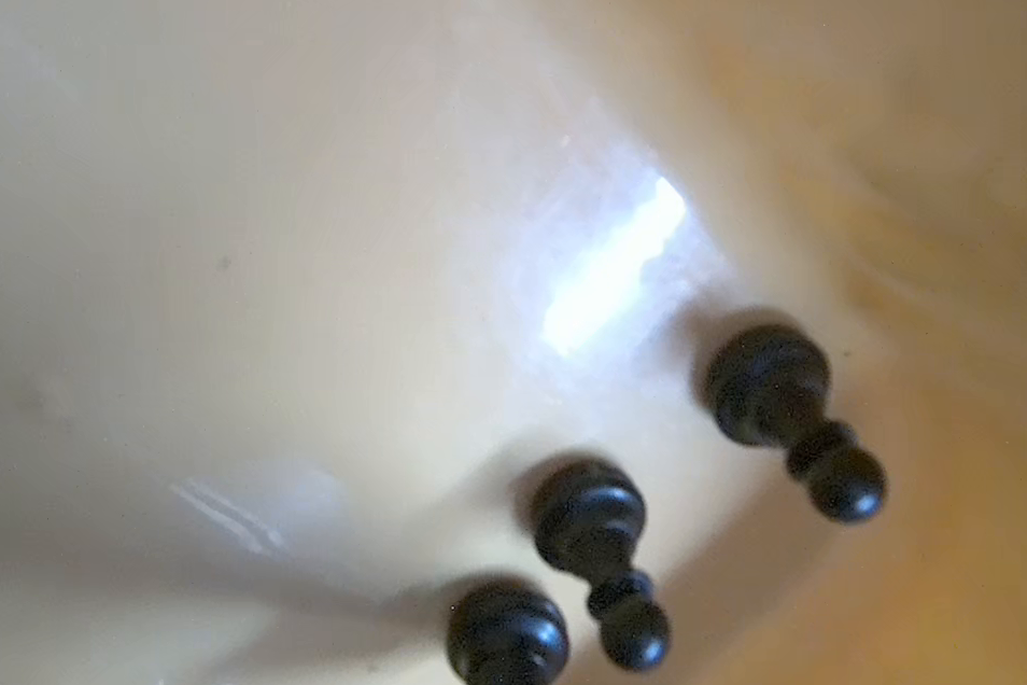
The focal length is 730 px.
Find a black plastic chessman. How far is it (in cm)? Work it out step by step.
Pixel: (765, 376)
Endpoints: (742, 333), (838, 521)
Apparent size = √((838 − 742)² + (521 − 333)²) = 211 px
Real size ≈ 2.4 cm
Depth = focal length × real size / apparent size = 730 × 2.4 / 211 = 8.3 cm
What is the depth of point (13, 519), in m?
0.09
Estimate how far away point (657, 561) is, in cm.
11.0
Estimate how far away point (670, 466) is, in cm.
10.1
